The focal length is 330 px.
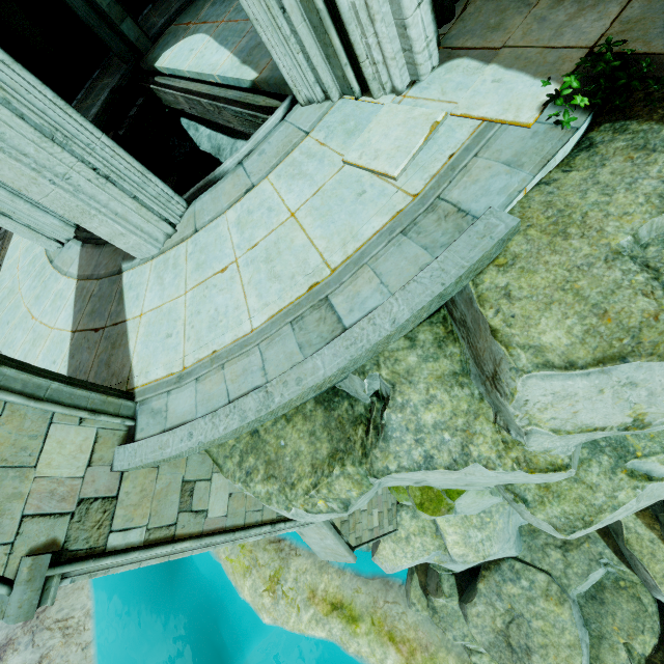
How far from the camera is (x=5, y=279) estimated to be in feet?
25.9

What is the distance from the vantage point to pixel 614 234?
2203 mm

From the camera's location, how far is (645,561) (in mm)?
7746

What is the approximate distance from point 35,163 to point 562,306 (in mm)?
5258

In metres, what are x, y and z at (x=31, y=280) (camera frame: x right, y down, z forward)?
(-6.36, -1.09, 7.03)

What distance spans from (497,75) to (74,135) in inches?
178

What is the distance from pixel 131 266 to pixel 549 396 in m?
5.64

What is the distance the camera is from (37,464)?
9.86ft

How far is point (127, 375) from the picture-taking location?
417 centimetres

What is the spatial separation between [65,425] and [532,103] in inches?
204

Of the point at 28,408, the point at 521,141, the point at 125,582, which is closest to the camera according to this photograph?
the point at 521,141

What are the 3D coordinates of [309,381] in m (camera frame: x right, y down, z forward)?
(-0.19, 0.41, 2.75)

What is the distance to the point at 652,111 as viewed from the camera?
2.38 meters

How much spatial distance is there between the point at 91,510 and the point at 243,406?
1972 mm

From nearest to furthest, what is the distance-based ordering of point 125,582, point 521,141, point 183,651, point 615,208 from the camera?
1. point 615,208
2. point 521,141
3. point 183,651
4. point 125,582

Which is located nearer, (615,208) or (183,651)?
(615,208)

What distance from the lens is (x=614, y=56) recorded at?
2611mm

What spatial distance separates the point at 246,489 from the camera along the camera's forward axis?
3.79m

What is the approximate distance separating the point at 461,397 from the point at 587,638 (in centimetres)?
1119

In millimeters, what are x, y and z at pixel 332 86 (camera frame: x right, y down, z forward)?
(6, -2985, 4039)

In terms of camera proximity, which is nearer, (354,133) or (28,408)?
(28,408)

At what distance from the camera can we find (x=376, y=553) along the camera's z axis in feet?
36.5

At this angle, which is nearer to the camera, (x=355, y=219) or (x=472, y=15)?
(x=355, y=219)
